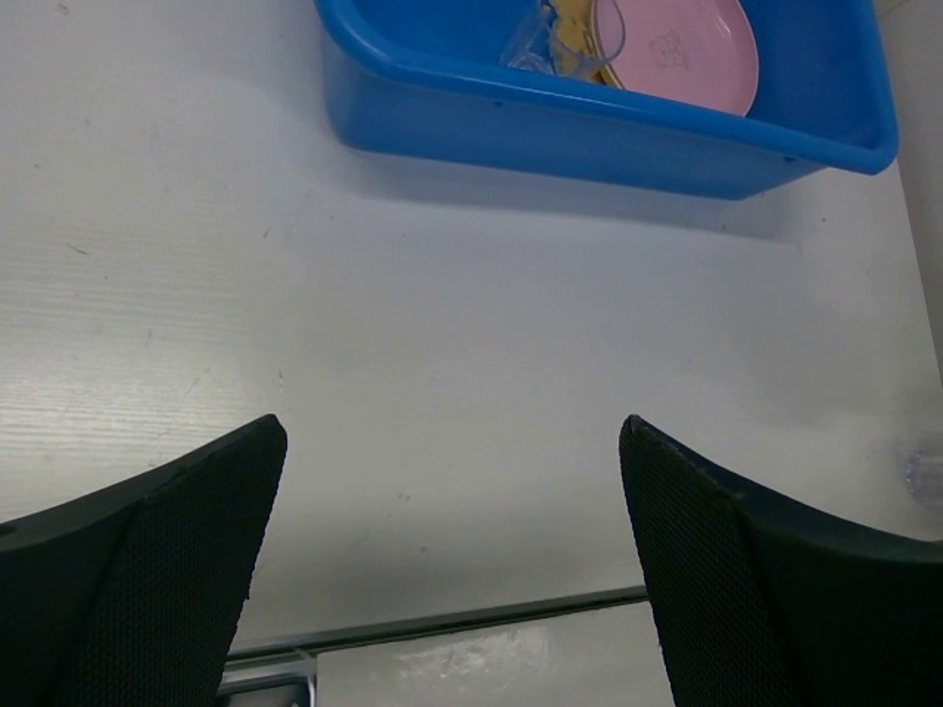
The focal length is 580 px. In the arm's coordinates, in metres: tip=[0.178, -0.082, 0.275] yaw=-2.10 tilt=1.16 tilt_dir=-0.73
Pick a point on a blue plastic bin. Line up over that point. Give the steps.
Blue plastic bin: at (417, 84)
Where the gripper would land: (293, 467)
Error right in the image ≈ 0.030 m
Error up in the image ≈ 0.206 m
Image right, in the arm's axes = (cos(yaw), sin(yaw)) = (cos(-2.10), sin(-2.10)) = (-0.505, -0.863)
Image up, in the arm's axes = (-sin(yaw), cos(yaw)) = (0.863, -0.505)
Move = error right * image right + error up * image up = 0.030 * (-0.505, -0.863) + 0.206 * (0.863, -0.505) = (0.163, -0.130) m
New position = tip + move = (0.178, -0.082) + (0.163, -0.130) = (0.341, -0.212) m
Length of the move = sqrt(0.163^2 + (-0.130)^2) = 0.208 m
Already lined up (within 0.02 m)? 0.208 >= 0.02, so no
